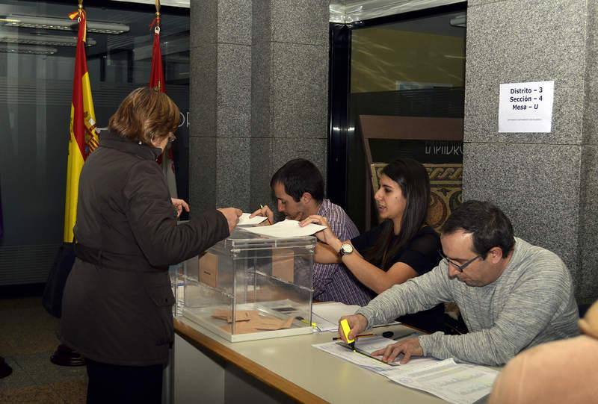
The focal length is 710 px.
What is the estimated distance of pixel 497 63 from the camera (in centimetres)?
297

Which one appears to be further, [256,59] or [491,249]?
[256,59]

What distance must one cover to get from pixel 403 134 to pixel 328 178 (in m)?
0.71

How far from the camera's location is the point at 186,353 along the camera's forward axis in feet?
8.98

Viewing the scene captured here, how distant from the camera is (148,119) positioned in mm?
2289

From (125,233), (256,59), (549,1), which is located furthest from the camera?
(256,59)

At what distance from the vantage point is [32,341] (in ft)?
16.5

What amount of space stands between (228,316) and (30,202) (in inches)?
154

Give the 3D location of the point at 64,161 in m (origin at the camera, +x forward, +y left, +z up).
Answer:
(5.91, 1.95, 0.34)

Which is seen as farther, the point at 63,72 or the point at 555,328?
the point at 63,72

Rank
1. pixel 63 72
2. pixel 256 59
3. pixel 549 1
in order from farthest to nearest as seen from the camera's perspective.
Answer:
1. pixel 63 72
2. pixel 256 59
3. pixel 549 1

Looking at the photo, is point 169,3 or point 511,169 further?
point 169,3

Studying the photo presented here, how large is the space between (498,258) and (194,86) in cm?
333

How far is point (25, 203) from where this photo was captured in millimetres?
5855

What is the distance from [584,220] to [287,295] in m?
1.16

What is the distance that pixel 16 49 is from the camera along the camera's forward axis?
5594 mm

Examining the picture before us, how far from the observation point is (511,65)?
9.53 ft

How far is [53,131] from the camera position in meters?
5.82

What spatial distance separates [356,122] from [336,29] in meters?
0.67

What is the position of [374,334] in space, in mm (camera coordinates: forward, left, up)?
(2564, -271, -477)

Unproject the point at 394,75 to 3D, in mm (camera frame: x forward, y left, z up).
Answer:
(4699, -630, 840)

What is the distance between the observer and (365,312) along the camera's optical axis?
2.48 m

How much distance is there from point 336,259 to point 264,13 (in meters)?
2.15
